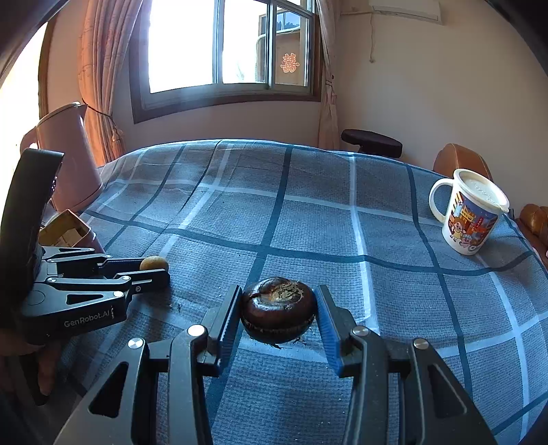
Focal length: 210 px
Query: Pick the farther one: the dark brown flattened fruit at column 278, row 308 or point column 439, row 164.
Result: point column 439, row 164
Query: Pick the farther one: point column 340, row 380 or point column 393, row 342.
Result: point column 340, row 380
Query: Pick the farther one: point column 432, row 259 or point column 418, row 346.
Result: point column 432, row 259
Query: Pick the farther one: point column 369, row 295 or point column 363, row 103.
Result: point column 363, row 103
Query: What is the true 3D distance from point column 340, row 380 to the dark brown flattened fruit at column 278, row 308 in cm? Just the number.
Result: 7.6
